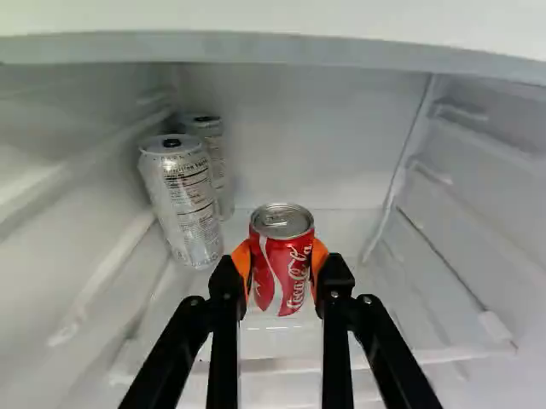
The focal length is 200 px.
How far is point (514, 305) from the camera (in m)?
0.201
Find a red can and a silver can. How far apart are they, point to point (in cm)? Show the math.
Red can: pixel (281, 268), depth ≈ 17.2 cm
Silver can: pixel (185, 204), depth ≈ 20.1 cm
Gap in the image plane ≈ 11.0 cm
Depth gap = 20.1 − 17.2 = 2.9 cm
Total distance = √(gap in the image plane² + depth gap²) = √(11.0² + 2.9²) = 11.4 cm
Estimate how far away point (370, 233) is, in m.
0.451
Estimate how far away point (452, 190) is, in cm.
27.8
